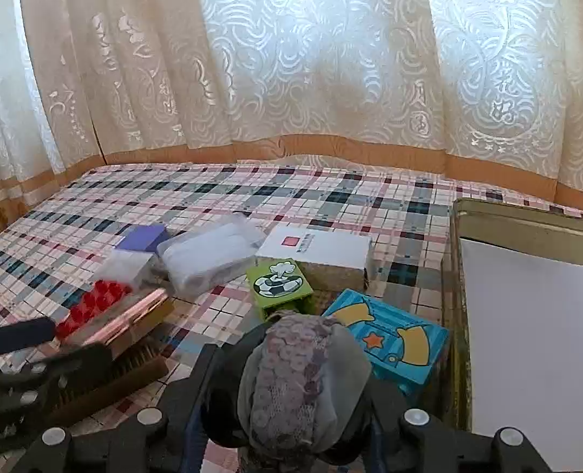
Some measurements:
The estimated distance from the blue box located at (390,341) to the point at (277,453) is 9 centimetres.
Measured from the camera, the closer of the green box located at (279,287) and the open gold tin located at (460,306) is the open gold tin.
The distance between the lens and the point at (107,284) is 23 centimetres.
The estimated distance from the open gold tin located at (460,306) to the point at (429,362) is 3 centimetres.
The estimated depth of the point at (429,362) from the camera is 14 centimetres.
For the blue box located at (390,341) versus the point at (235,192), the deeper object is the point at (235,192).
